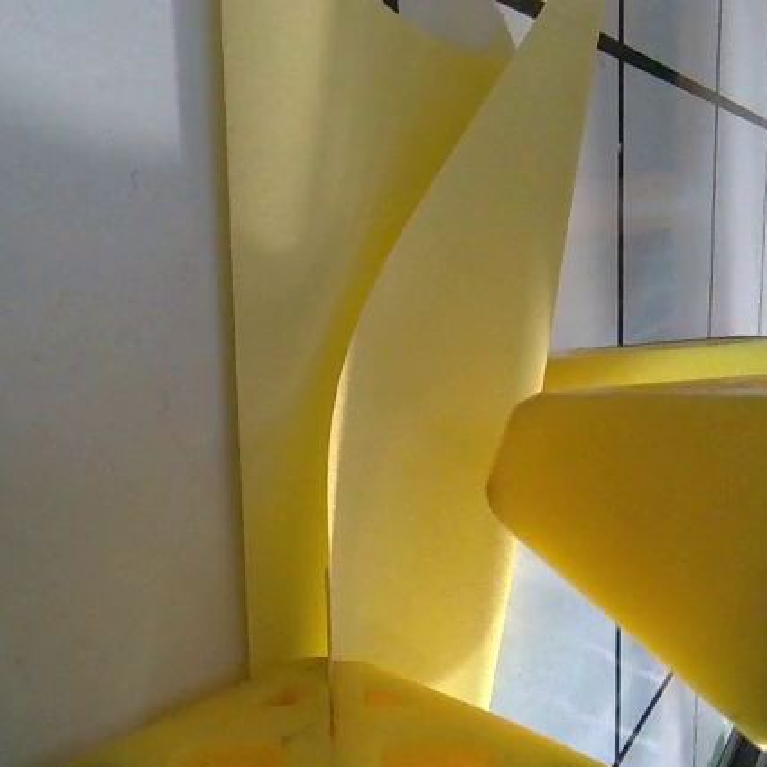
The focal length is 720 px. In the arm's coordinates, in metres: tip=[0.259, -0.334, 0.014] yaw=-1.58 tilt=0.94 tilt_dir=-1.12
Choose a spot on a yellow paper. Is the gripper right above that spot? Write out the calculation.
Yellow paper: pixel (450, 343)
Going straight down, the gripper lands at: (288, 684)
Offset right in the image ≈ 0.021 m
Offset up in the image ≈ 0.047 m
Image right, in the arm's axes = (cos(yaw), sin(yaw)) = (cos(-1.58), sin(-1.58)) = (-0.009, -1.000)
Image up, in the arm's axes = (-sin(yaw), cos(yaw)) = (1.000, -0.009)
Move = offset right · image right + offset up · image up = 0.021 · (-0.009, -1.000) + 0.047 · (1.000, -0.009) = (0.047, -0.021) m
New position = tip + move = (0.259, -0.334) + (0.047, -0.021) = (0.306, -0.355) m
Distance to move = √(0.047² + (-0.021)²) = 0.051 m
Lined up (within 0.02 m)? 0.051 ≥ 0.02, so no
